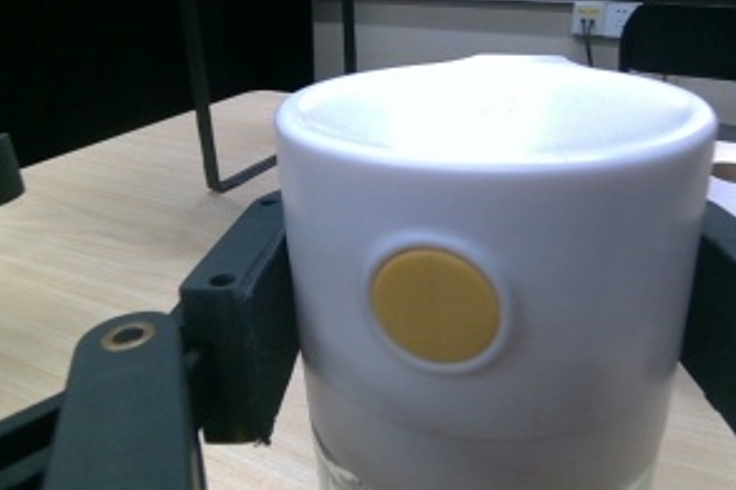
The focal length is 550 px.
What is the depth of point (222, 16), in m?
1.462
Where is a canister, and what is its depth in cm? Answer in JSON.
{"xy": [496, 265], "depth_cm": 5.9}
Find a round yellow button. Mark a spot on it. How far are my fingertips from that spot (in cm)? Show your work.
Where the fingertips would meet: at (471, 220), depth ≈ 11.2 cm
Round yellow button: at (435, 305), depth ≈ 6.2 cm
Ahead = object depth - fingertip depth = 6.2 - 11.2 = -5.0 cm
Right of the fingertips ≈ -0.8 cm
Down from the fingertips ≈ 0.7 cm
Total distance = √(ahead² + right² + down²) = √((-5.0)² + (-0.8)² + 0.7²) = 5.1 cm
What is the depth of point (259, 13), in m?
1.477
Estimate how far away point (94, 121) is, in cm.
131.4
